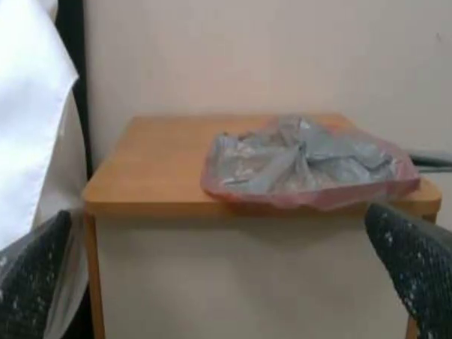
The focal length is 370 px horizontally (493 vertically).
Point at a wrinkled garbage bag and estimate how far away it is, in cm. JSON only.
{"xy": [297, 162], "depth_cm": 44.9}
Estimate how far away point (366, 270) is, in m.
0.429
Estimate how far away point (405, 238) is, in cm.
10.4
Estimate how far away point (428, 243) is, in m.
0.096
